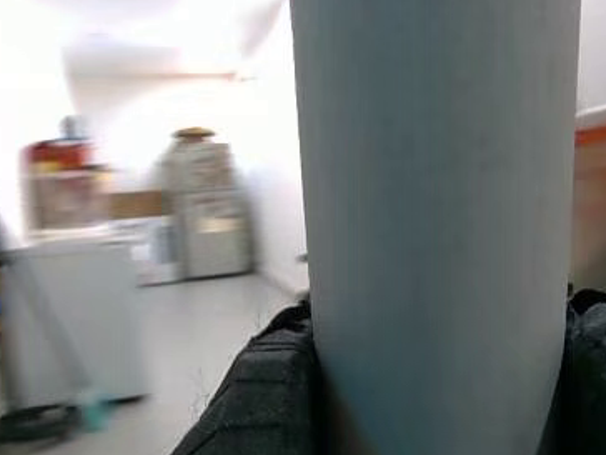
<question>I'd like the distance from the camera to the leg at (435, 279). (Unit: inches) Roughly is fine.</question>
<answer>3 inches</answer>
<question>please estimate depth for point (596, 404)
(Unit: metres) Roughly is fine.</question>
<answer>0.07 metres</answer>
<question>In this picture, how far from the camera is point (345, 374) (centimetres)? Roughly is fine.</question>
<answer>8 centimetres</answer>
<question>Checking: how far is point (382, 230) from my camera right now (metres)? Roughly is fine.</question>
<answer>0.07 metres</answer>
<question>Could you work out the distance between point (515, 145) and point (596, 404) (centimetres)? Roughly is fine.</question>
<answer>3 centimetres</answer>
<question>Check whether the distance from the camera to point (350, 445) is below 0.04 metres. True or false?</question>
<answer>false</answer>
